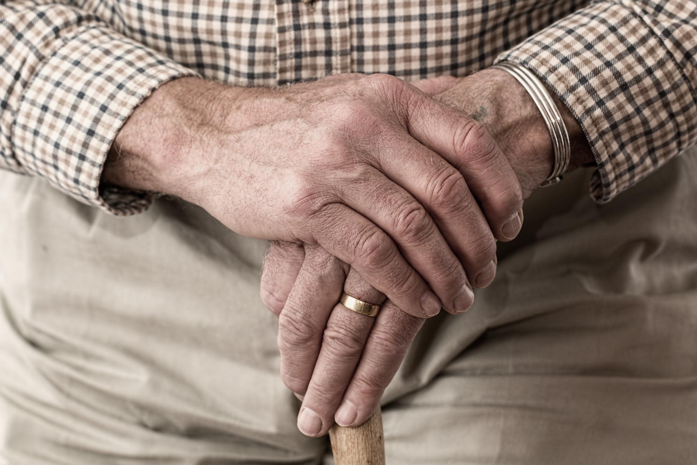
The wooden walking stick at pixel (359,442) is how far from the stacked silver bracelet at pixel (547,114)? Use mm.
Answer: 203 mm.
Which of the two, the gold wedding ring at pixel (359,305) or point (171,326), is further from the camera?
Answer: Point (171,326).
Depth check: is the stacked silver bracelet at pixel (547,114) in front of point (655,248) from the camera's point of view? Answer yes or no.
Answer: Yes.
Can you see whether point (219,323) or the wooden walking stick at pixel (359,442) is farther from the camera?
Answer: Point (219,323).
